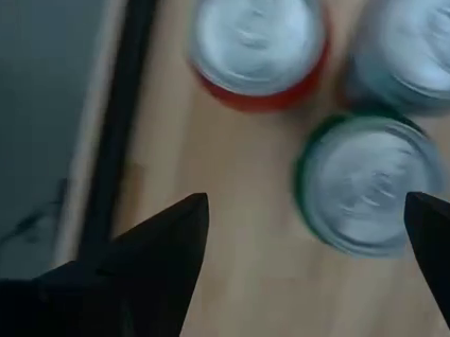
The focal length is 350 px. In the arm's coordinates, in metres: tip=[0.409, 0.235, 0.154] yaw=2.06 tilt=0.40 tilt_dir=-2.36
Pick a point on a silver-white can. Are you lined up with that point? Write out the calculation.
Silver-white can: at (439, 29)
Where the gripper would land: (306, 201)
Error right in the image ≈ 0.051 m
Error up in the image ≈ 0.064 m
Image right, in the arm's axes = (cos(yaw), sin(yaw)) = (cos(2.06), sin(2.06)) = (-0.470, 0.883)
Image up, in the arm's axes = (-sin(yaw), cos(yaw)) = (-0.883, -0.470)
Move = error right · image right + error up · image up = 0.051 · (-0.470, 0.883) + 0.064 · (-0.883, -0.470) = (-0.080, 0.015) m
Target = tip + move = (0.409, 0.235) + (-0.080, 0.015) = (0.329, 0.250) m
Length of the move = √((-0.080)² + 0.015²) = 0.081 m
Lined up (within 0.02 m)? 0.081 ≥ 0.02, so no
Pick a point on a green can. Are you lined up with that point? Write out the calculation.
Green can: at (370, 184)
Where the gripper would land: (306, 201)
Error right in the image ≈ 0.025 m
Error up in the image ≈ 0.006 m
Image right, in the arm's axes = (cos(yaw), sin(yaw)) = (cos(2.06), sin(2.06)) = (-0.470, 0.883)
Image up, in the arm's axes = (-sin(yaw), cos(yaw)) = (-0.883, -0.470)
Move = error right · image right + error up · image up = 0.025 · (-0.470, 0.883) + 0.006 · (-0.883, -0.470) = (-0.017, 0.019) m
Target = tip + move = (0.409, 0.235) + (-0.017, 0.019) = (0.392, 0.254) m
Length of the move = √((-0.017)² + 0.019²) = 0.025 m
Lined up (within 0.02 m)? 0.025 ≥ 0.02, so no
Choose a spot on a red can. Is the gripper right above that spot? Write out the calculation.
Red can: at (260, 29)
Where the gripper would land: (306, 201)
Error right in the image ≈ -0.016 m
Error up in the image ≈ 0.065 m
Image right, in the arm's axes = (cos(yaw), sin(yaw)) = (cos(2.06), sin(2.06)) = (-0.470, 0.883)
Image up, in the arm's axes = (-sin(yaw), cos(yaw)) = (-0.883, -0.470)
Move = error right · image right + error up · image up = -0.016 · (-0.470, 0.883) + 0.065 · (-0.883, -0.470) = (-0.050, -0.045) m
Target = tip + move = (0.409, 0.235) + (-0.050, -0.045) = (0.359, 0.190) m
Length of the move = √((-0.050)² + (-0.045)²) = 0.067 m
Lined up (within 0.02 m)? 0.067 ≥ 0.02, so no
